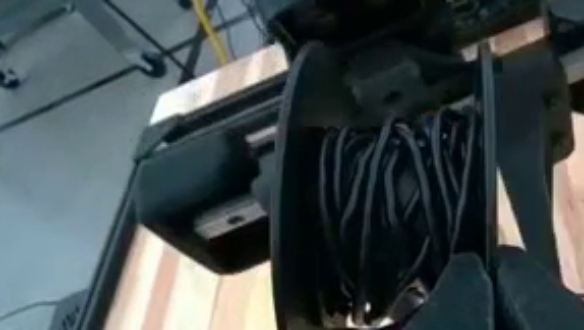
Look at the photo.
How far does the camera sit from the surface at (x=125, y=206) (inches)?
33.4 in

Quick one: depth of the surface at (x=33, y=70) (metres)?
3.926 m

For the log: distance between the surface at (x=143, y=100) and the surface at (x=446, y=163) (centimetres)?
291.8 cm

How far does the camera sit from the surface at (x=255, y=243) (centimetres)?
25.1 cm

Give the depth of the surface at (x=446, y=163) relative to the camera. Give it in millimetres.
128 mm

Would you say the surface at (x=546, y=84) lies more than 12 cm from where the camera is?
Yes

